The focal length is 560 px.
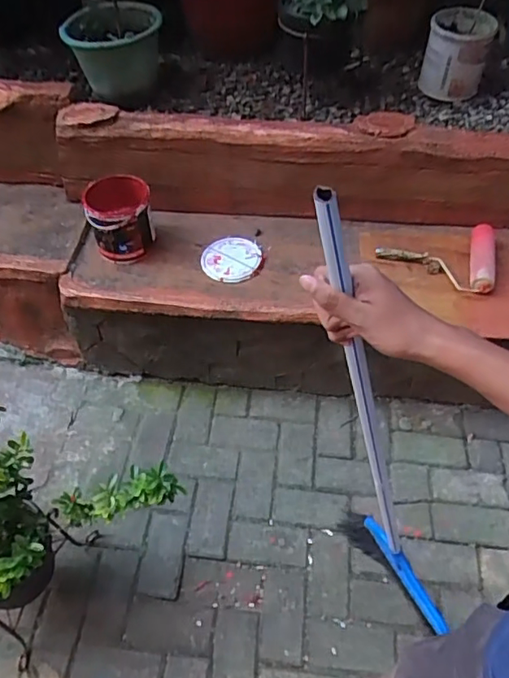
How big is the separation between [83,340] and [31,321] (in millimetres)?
197

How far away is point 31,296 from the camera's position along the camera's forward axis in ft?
5.595

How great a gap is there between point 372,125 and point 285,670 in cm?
139.6

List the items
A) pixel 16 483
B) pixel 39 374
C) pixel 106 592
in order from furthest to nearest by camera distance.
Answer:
1. pixel 39 374
2. pixel 106 592
3. pixel 16 483

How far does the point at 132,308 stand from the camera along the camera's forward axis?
1582mm

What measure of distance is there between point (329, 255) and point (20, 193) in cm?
167.0

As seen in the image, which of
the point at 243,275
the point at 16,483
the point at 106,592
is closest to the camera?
the point at 16,483

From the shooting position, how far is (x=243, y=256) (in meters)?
1.645

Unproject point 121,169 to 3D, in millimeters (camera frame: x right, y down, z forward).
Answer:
(-399, -509, 1663)

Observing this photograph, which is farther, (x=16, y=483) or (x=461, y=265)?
(x=461, y=265)

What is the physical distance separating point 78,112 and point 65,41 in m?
0.245

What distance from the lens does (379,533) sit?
3.580 feet

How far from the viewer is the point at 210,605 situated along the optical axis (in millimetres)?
1405

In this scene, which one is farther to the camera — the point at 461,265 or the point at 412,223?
the point at 412,223

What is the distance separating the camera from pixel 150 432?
5.612ft

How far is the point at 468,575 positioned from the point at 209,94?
1586 mm

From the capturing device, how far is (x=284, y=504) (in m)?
1.560

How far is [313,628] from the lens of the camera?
1.367 meters

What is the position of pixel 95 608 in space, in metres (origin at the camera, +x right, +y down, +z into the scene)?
(-0.392, 0.664, 1.388)

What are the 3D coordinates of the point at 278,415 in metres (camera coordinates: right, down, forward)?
(0.077, 0.248, 1.819)

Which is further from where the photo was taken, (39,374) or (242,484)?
(39,374)

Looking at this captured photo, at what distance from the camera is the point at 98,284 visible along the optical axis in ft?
5.317

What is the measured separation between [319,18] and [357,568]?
4.593 feet
